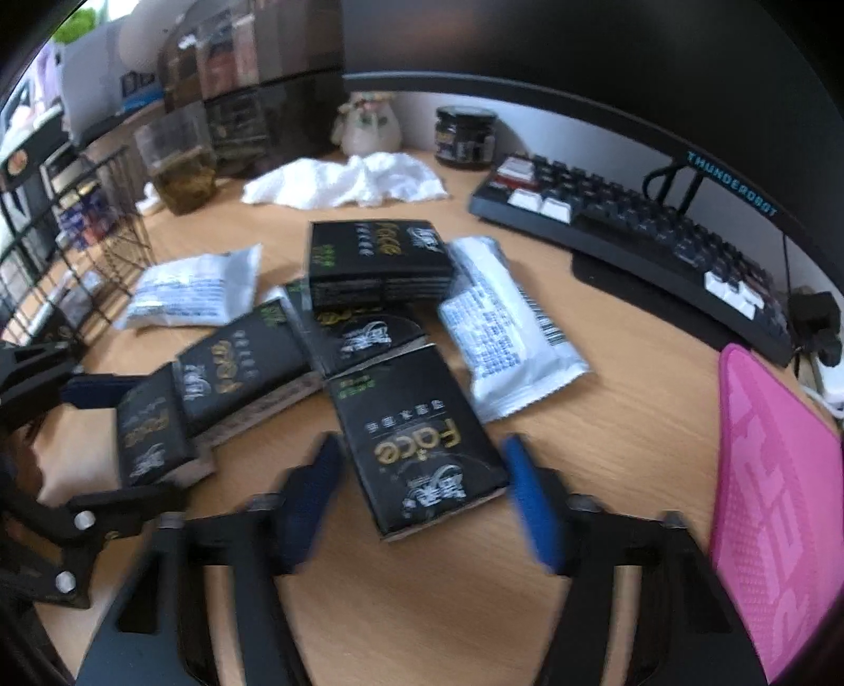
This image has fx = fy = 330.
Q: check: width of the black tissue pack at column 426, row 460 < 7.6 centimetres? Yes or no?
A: yes
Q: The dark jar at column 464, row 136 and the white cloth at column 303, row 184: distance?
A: roughly 16.5 centimetres
